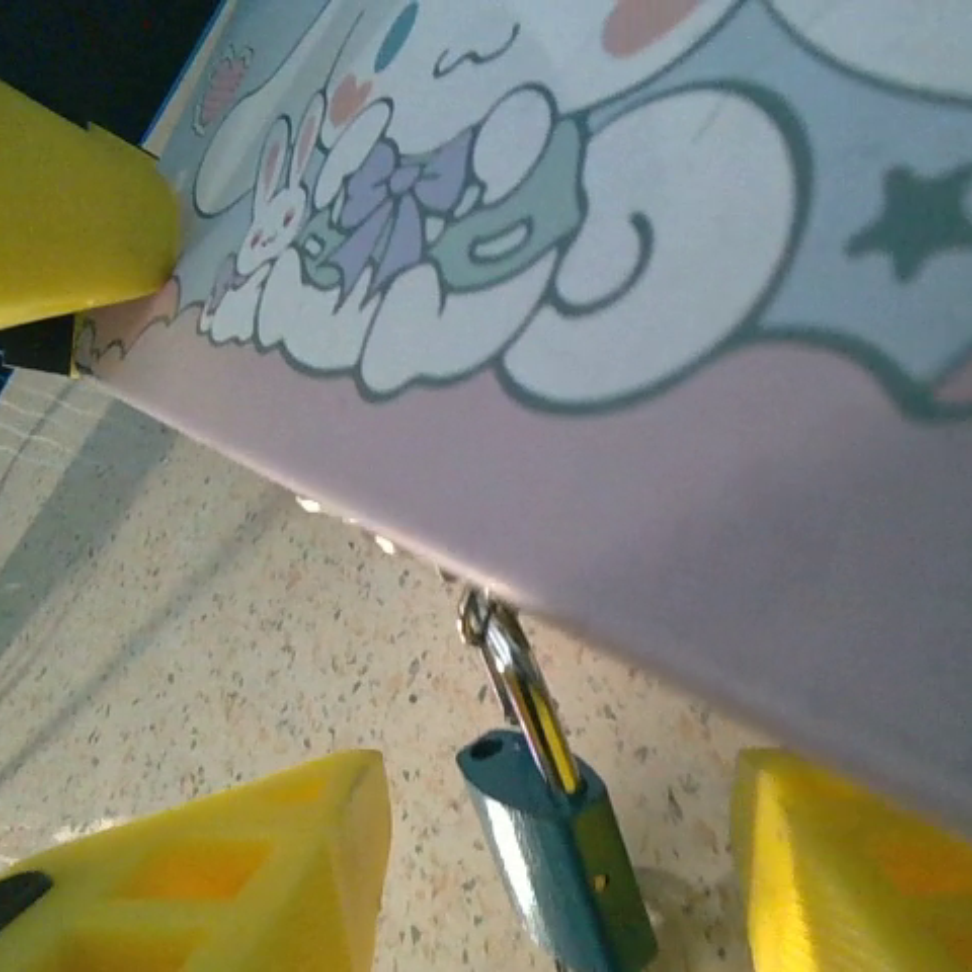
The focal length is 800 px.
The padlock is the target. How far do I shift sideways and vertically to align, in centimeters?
0.2cm to the left, then 0.2cm down
